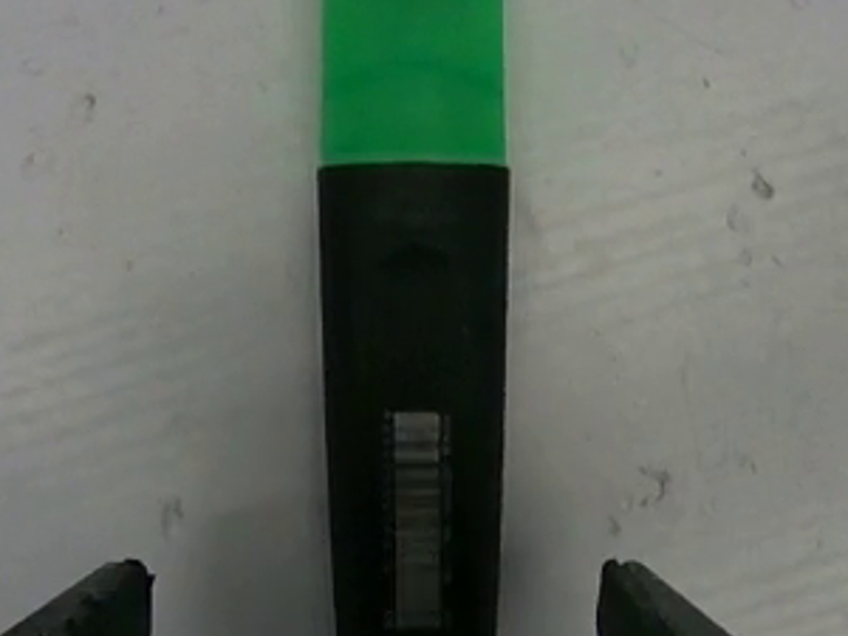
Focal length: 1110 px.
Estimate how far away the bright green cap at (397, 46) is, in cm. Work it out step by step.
Actual size ~ 2.5 cm
Opposite edges: (323, 46), (501, 46)
Size in the image = 501 - 323 = 178 px
Distance = focal length * actual size / size in the image = 1110 * 2.5 / 178 = 15.6 cm
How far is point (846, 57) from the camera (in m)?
0.170
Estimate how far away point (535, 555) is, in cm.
17.3
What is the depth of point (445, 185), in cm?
15.3
